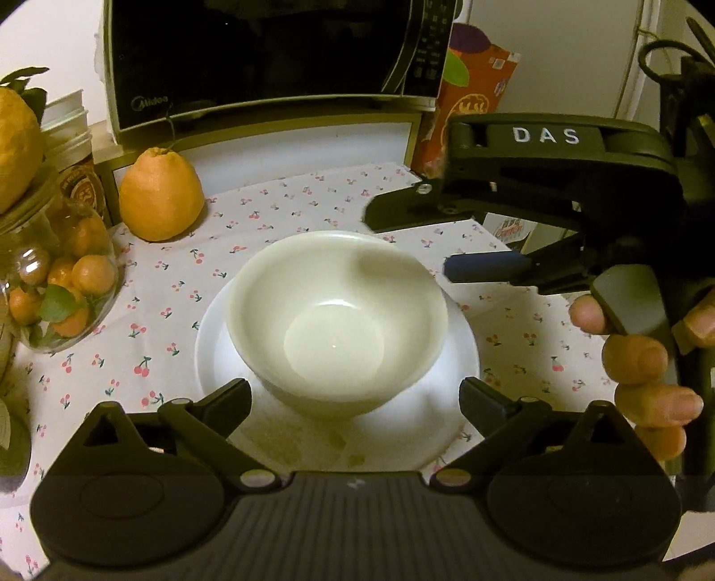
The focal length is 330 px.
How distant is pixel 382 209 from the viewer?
0.434 feet

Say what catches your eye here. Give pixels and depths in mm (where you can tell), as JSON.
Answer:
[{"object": "white plate", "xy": [224, 358], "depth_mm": 193}, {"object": "tablecloth", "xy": [286, 201], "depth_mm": 384}, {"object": "white bowl", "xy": [338, 320]}, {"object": "black microwave", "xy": [268, 54], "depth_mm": 270}, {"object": "big orange fruit", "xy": [161, 197], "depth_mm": 266}]

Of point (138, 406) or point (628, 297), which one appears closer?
point (628, 297)

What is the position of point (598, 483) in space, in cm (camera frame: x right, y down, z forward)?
(4.9, 3.7, 4.6)

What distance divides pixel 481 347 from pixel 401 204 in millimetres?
178

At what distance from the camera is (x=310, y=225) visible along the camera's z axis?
0.354 metres

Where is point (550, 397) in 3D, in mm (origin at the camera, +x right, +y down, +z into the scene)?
(162, 78, 232)

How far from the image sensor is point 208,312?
0.637ft

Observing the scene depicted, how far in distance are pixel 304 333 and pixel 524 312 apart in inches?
8.65

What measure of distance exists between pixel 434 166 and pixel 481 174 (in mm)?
652

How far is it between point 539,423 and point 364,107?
507 millimetres

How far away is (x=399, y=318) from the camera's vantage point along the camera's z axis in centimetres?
19.8

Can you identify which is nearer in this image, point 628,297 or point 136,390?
point 628,297

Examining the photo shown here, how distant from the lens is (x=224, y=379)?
18.4 cm

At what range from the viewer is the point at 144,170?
0.829ft

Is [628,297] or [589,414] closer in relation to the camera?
[589,414]

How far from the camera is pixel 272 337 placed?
188 mm

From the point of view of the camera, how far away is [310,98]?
1.126 feet
